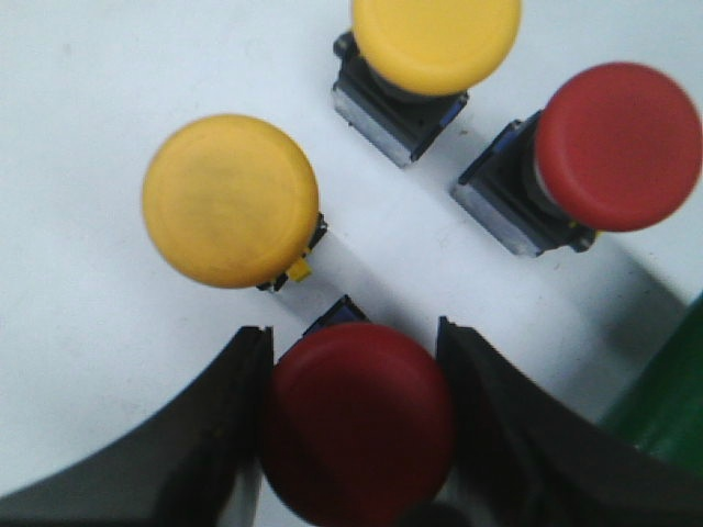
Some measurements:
With the camera looking straight north, which compass direction, east or west, leads from the yellow button at x=231, y=194 toward the red button at x=618, y=142?
east
Imagine a barrier running down the right edge of the frame. Which would be nearer to it sideways, the yellow button at x=231, y=194 or the red button at x=618, y=142?
the red button
